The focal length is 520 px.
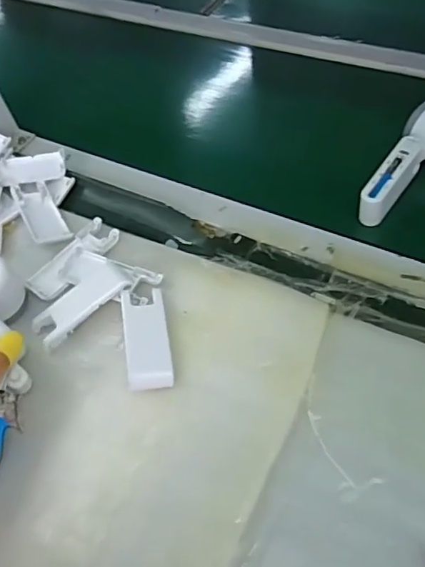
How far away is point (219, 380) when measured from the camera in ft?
1.47

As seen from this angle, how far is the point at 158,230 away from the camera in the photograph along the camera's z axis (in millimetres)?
565

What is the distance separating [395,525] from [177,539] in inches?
6.19

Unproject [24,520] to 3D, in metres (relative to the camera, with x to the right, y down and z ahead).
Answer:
(-0.144, 0.182, 0.404)

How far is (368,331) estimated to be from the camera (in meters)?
0.46

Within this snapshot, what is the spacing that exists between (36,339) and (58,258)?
0.308 ft

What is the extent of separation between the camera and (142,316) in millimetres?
474

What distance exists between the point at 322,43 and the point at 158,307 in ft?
1.81

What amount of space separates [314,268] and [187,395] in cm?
17.9

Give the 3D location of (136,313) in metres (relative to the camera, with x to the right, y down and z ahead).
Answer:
(-0.069, 0.027, 0.474)

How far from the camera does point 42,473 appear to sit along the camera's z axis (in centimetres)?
42.8

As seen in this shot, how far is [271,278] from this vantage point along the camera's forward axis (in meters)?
0.51

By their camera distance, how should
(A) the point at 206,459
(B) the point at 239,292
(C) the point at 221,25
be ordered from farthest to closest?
(C) the point at 221,25 → (B) the point at 239,292 → (A) the point at 206,459

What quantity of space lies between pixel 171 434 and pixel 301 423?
0.346 ft

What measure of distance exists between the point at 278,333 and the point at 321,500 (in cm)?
14.5

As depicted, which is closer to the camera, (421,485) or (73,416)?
(421,485)

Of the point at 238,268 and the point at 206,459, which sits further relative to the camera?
the point at 238,268

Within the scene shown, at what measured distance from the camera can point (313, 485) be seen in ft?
1.28

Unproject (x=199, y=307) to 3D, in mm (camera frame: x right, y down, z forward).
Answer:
(-12, 23, 494)

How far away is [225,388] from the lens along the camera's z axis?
44.4cm

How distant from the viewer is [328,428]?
414 mm

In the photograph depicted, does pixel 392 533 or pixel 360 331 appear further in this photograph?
pixel 360 331

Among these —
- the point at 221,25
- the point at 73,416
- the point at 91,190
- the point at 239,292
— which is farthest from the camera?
the point at 221,25
